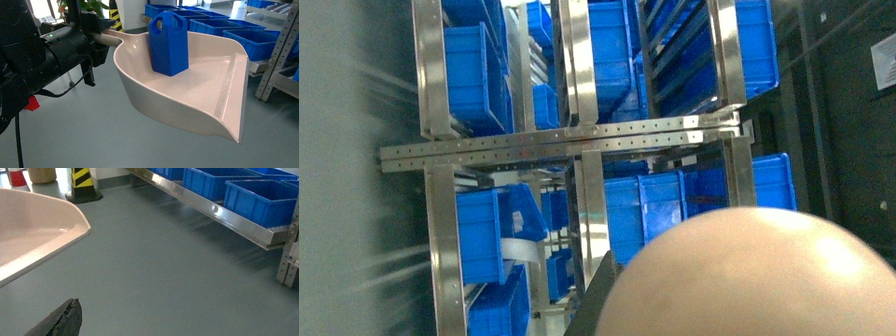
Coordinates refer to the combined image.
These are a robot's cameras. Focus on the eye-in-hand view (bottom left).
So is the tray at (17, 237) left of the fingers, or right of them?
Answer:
left
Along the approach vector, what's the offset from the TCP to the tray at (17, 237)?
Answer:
about 19.5 centimeters
